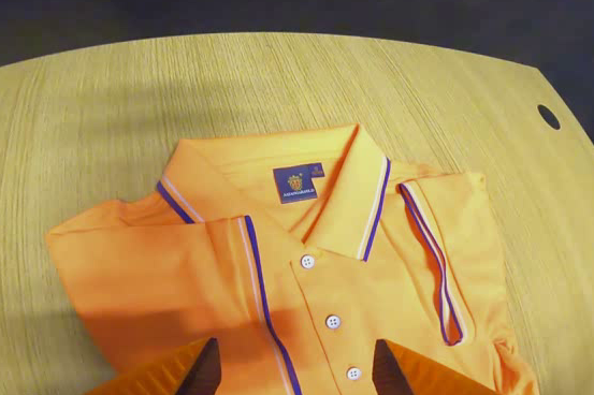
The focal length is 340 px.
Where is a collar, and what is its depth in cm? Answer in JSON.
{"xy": [197, 190], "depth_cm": 23.4}
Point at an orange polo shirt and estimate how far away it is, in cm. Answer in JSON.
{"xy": [302, 249], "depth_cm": 23.5}
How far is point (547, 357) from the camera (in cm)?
24.5
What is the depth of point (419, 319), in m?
0.233
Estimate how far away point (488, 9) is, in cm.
30.9
